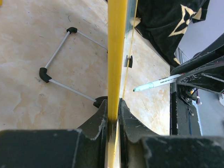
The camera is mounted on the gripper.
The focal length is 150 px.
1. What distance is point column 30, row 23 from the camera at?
0.273 m
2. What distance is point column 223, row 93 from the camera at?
0.237 m
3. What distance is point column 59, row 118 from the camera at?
0.223 m
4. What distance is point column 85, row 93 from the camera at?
0.275 m
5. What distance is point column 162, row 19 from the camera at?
0.526 m
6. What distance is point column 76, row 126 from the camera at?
0.233 m
